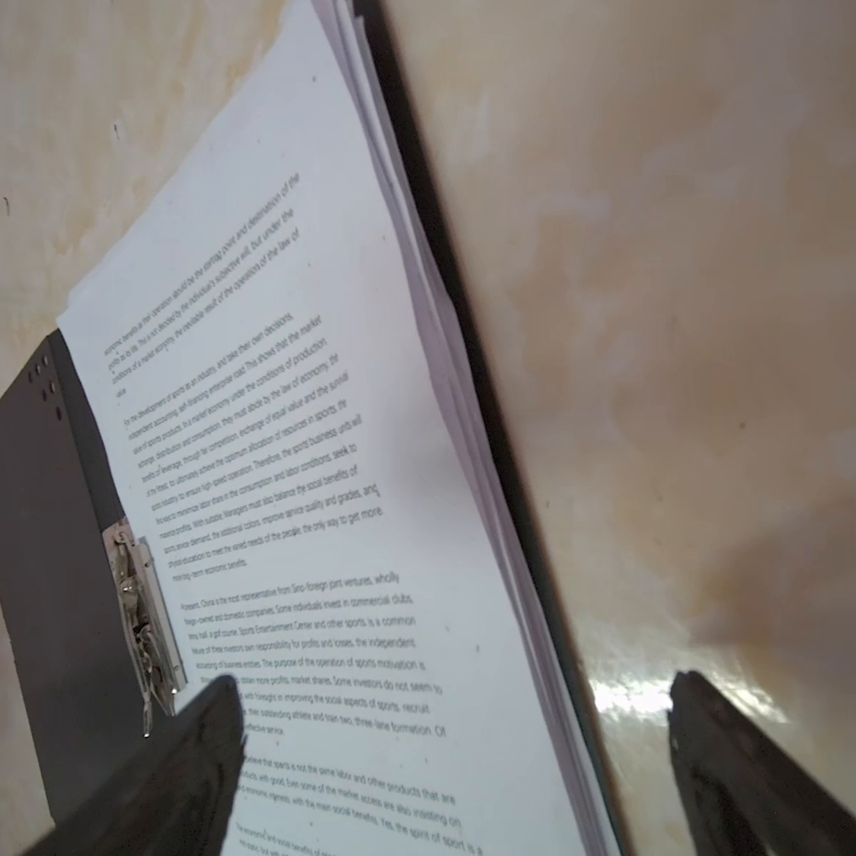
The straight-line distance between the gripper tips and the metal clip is 220 millimeters.
